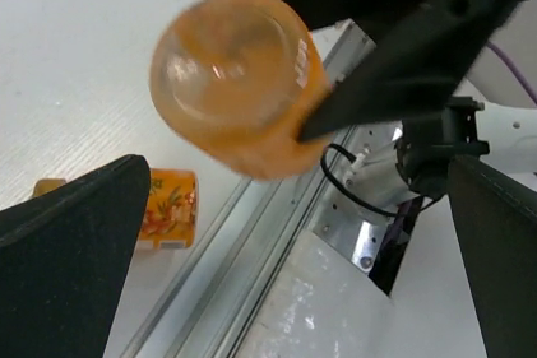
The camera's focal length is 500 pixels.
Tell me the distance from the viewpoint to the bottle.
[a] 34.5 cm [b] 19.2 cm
b
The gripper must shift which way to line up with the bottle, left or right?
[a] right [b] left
b
